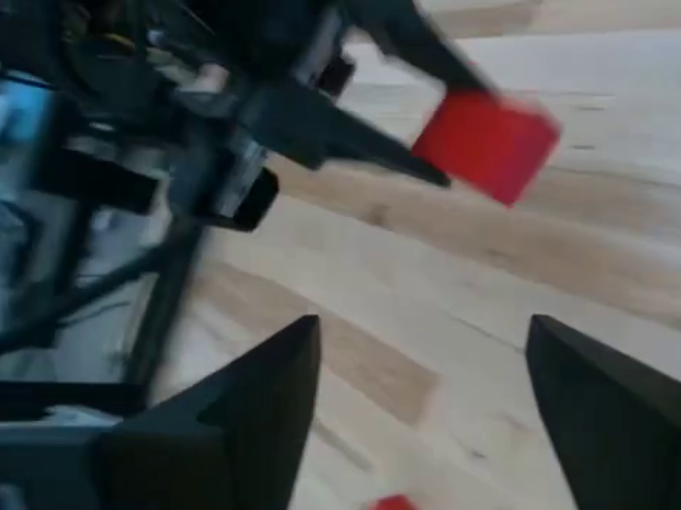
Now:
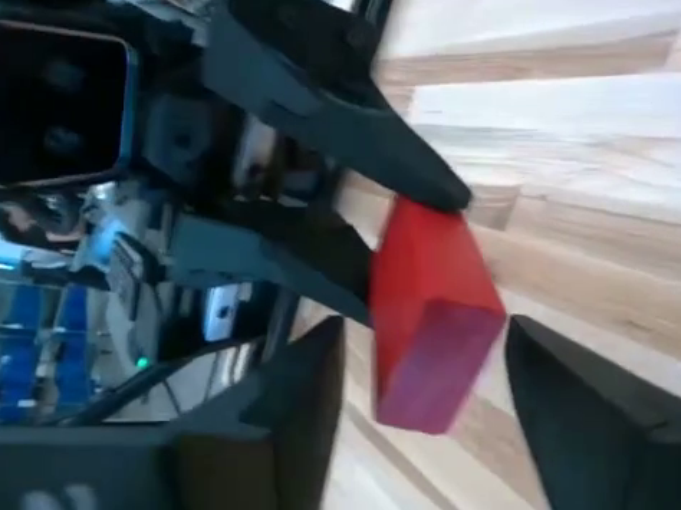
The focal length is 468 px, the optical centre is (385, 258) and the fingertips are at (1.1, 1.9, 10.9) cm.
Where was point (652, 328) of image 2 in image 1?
[510, 255]
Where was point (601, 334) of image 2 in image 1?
[468, 264]
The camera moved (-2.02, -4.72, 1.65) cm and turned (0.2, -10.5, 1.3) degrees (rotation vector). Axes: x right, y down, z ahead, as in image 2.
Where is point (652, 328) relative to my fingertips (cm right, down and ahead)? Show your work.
Same point in image 1: (510, 255)
Lens distortion: small
With the camera's turn undone = (510, 255) rotated by (-0.2, 10.5, -1.3) degrees = (608, 252)
Shift in y = 252 − 328 = -76 px
Pixels from centre = 252 − 258 = -6 px
Depth = (focal length × move down − pixels from centre × move ahead) / shift = (468 × (-4.72) − (-6) × 1.65) / (-76) = (-2208.96 − (-9.9)) / (-76) = -2199.06 / (-76) = 28.9 cm
Right of the camera ≈ 16.7 cm
Down from the camera ≈ 4.4 cm
Offset = (right, down, depth) − fingertips = (16.7, 4.4, 28.9) − (1.1, 1.9, 10.9) = (15.6, 2.5, 18.0) cm
If I closed now, would that point be between the fingertips? no
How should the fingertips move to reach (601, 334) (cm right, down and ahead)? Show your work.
Same point in image 1: (468, 264)
Lens distortion: small
With the camera's turn undone = (468, 264) rotated by (-0.2, 10.5, -1.3) degrees = (561, 263)
Shift in y = 263 − 334 = -71 px
Pixels from centre = 263 − 258 = 5 px
Depth = (focal length × move down − pixels from centre × move ahead) / shift = (468 × (-4.72) − 5 × 1.65) / (-71) = (-2208.96 − 8.25) / (-71) = -2217.21 / (-71) = 31.2 cm
Right of the camera = (x − centre x) × depth / focal length = (601 − 385) × 31.2 / 468 = 14.4 cm
Down from the camera = (y − centre y) × depth / focal length = (334 − 258) × 31.2 / 468 = 5.1 cm
Offset = (right, down, depth) − fingertips = (14.4, 5.1, 31.2) − (1.1, 1.9, 10.9) = (13.3, 3.2, 20.3) cm
If I closed now, would that point be between the fingertips? no
